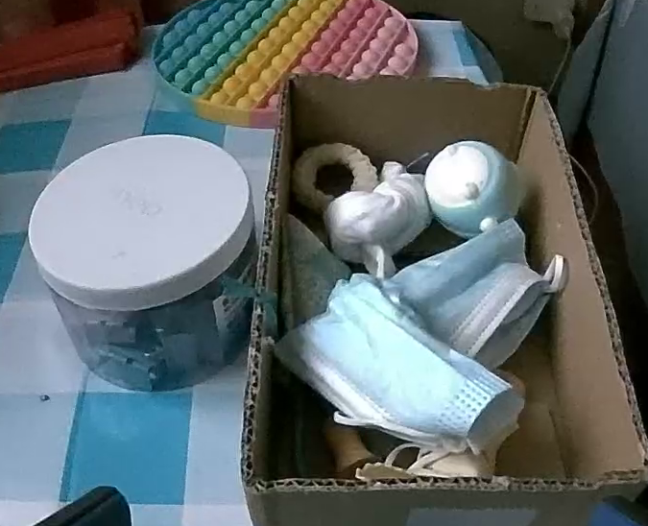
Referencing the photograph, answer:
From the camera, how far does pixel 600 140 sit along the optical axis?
1040 mm

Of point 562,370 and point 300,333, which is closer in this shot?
point 300,333

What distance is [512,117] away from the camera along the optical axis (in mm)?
366

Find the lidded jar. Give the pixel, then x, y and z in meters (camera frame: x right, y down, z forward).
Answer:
[144,274], at (-0.068, 0.003, 0.265)

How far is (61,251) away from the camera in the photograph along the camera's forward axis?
0.898ft

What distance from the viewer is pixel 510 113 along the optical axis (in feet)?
1.191

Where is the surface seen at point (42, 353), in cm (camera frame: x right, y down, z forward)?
(-13.5, 4.1, 32.3)

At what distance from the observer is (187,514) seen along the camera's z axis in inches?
10.49

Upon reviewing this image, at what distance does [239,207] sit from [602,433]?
0.164 m

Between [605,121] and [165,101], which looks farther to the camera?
[605,121]

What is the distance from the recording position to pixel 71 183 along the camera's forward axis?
301 millimetres

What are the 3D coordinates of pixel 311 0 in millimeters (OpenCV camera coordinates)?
(-12, -209, 542)

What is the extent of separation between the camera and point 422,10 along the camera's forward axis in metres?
1.221

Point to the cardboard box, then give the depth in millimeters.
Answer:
[445, 520], 220 millimeters

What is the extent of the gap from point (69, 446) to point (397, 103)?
0.228m

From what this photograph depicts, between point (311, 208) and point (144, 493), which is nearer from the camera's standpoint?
point (144, 493)

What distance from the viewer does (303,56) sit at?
487 millimetres

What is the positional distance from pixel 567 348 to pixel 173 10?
0.716 metres

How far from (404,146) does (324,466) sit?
182 millimetres
